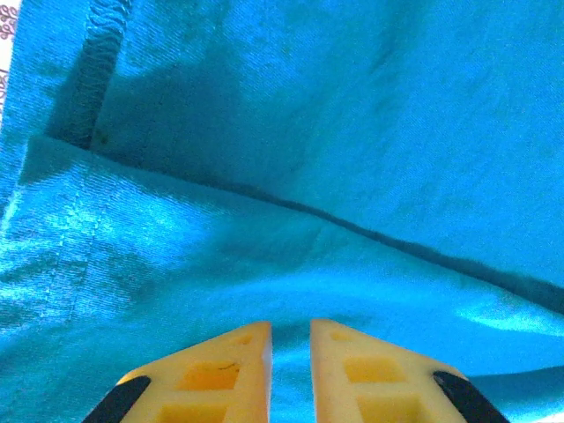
<question>I want to know how far the spot at pixel x=322, y=14 is from the camera. (Unit: inches) A rough figure will do.</question>
<answer>4 inches</answer>
<question>What's the camera's distance to the spot at pixel x=28, y=352? (Unit: inches) A rough figure will do.</question>
<answer>3 inches</answer>
<question>Guess how far the spot at pixel x=3, y=201 is from the lens. (Unit: inches) A rough figure will do.</question>
<answer>3 inches</answer>
<question>Camera distance of the spot at pixel x=293, y=364? (Unit: inches) A rough figure will do.</question>
<answer>5 inches</answer>
<question>Checking: how far is the spot at pixel x=533, y=277 from my camera right now? (Unit: inches) A rough figure will do.</question>
<answer>7 inches</answer>
<question>How far back from the lens is the spot at pixel x=235, y=104? (Unit: inches) A rough figure will do.</question>
<answer>4 inches</answer>
<question>So is the spot at pixel x=136, y=117 further from the camera than 4 inches, would you say? Answer yes or no.</question>
<answer>No</answer>
